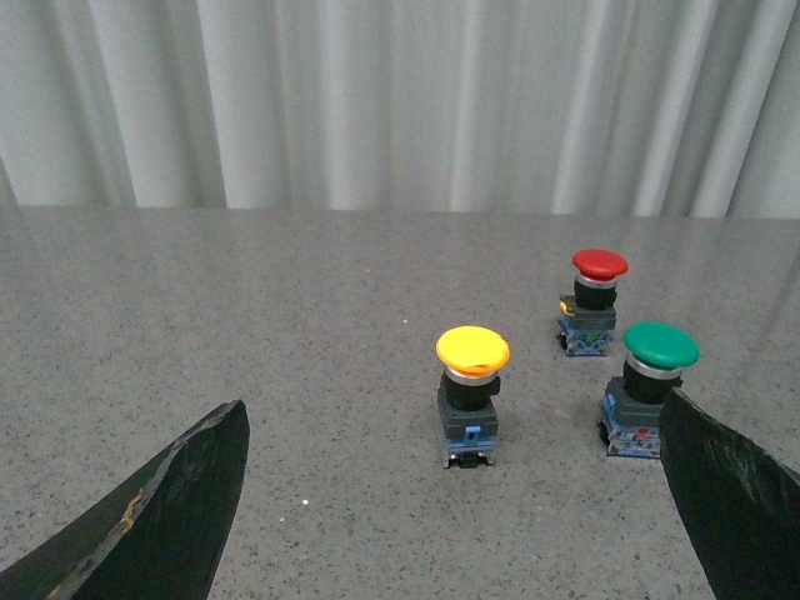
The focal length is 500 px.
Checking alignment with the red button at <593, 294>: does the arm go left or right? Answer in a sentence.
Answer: In the photo, the red button at <593, 294> is found to the right of the gripper.
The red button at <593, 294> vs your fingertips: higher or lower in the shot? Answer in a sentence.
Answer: The red button at <593, 294> is higher in the shot.
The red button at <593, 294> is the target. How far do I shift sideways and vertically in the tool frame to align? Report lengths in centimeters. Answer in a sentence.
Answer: To line the gripper up with the red button at <593, 294> in its own frame, it should move 13.2 centimeters to the right and 10.3 centimeters down.
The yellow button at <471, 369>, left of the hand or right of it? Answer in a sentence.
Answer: With respect to the fingers, the yellow button at <471, 369> is located on the right.
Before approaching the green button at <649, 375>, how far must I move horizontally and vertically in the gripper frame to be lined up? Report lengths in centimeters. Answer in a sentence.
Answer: The sideways and vertical offset from the gripper's axis to the green button at <649, 375> is 12.5 centimeters to the right and 9.5 centimeters down.
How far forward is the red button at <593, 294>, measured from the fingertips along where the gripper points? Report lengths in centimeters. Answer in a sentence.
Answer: The axial distance from the jaws to the red button at <593, 294> is 24.0 centimeters.
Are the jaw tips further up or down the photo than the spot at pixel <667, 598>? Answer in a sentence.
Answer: The jaw tips are further up in the photo.
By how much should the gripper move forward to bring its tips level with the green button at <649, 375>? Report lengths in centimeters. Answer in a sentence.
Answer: Projected onto the approach axis, the distance from the fingertips to the green button at <649, 375> comes to 13.4 centimeters.
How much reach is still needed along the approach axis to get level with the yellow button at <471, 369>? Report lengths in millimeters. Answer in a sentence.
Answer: Looking down the gripper's axis, the fingertips are behind the yellow button at <471, 369> by 125 millimeters.
